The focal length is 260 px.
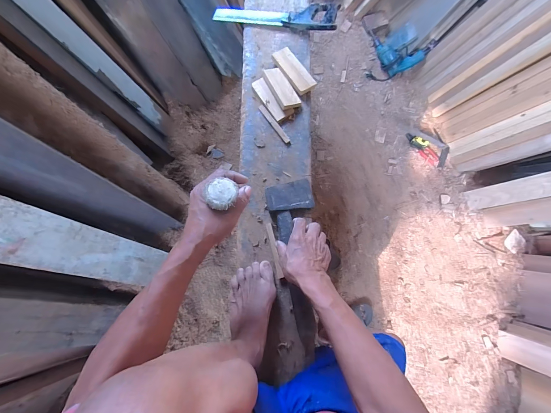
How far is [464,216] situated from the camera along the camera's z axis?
118.0 centimetres

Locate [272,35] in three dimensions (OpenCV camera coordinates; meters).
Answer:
(-0.009, -0.475, 0.723)

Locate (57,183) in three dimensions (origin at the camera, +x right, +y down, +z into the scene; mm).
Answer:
(-516, -53, 616)

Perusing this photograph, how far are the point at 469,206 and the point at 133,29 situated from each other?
4.908 ft

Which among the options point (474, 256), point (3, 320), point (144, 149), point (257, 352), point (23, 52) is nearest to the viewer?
point (257, 352)

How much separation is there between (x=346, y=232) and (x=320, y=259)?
0.774m

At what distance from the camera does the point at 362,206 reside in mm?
1239

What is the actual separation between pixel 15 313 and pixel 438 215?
57.87 inches

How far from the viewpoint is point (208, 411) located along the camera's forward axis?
20.8cm

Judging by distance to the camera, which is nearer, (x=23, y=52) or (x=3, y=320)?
(x=3, y=320)

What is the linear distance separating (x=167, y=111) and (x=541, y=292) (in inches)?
74.70

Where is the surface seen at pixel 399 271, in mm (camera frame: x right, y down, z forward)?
(556, 293, 1169)

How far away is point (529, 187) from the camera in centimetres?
98.7

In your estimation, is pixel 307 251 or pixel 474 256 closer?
pixel 307 251

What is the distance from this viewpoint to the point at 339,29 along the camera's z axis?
1343mm

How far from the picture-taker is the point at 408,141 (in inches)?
49.50

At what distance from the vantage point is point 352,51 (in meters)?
1.341

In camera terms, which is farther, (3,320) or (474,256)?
(474,256)

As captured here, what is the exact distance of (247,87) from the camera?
698mm

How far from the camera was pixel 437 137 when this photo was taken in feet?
4.111

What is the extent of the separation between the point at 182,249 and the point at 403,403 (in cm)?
34.2

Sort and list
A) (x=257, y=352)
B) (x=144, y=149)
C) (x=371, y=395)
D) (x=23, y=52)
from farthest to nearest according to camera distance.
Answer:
(x=144, y=149), (x=23, y=52), (x=257, y=352), (x=371, y=395)

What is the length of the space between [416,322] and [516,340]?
1.176 ft
